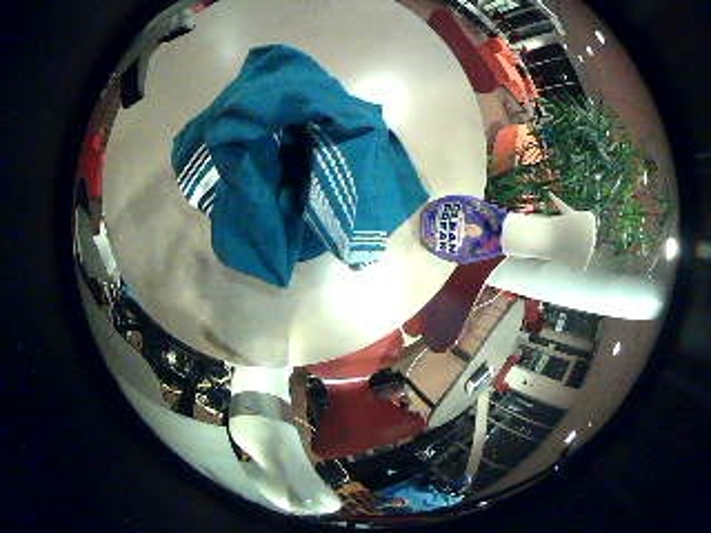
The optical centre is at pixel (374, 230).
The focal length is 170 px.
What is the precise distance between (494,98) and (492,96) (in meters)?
0.090

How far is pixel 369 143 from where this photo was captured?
0.468 feet

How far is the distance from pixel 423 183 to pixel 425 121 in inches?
5.26

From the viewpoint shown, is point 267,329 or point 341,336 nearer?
point 267,329

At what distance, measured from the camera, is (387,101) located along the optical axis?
256 mm

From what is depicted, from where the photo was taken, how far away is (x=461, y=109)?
1.161 ft

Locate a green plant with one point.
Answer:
[601, 167]

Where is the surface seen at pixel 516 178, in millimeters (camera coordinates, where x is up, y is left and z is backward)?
(276, -851, -804)

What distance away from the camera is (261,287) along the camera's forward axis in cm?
18.2

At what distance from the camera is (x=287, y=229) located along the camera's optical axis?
15.9 cm

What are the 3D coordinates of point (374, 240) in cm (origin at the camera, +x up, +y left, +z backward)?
(-2.1, 0.3, -21.1)

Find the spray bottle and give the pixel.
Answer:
[501, 232]

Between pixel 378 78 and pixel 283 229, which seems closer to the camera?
pixel 283 229

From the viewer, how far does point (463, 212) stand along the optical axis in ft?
0.732

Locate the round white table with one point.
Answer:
[367,67]

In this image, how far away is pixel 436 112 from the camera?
31.2cm

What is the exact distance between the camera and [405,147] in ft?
0.902

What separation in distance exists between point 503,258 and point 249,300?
0.698 m

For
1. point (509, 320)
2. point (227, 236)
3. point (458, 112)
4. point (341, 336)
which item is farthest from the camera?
point (509, 320)

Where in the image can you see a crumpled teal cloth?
(283, 178)

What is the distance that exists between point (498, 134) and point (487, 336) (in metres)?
3.025
